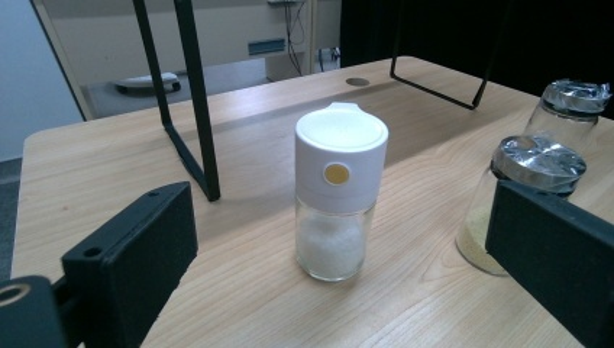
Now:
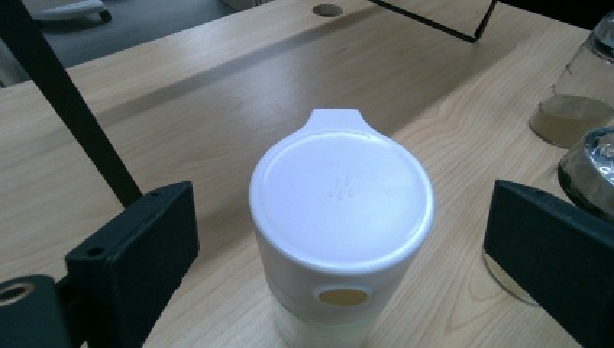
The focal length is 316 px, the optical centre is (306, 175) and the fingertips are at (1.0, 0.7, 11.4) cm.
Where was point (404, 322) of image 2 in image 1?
[389, 272]
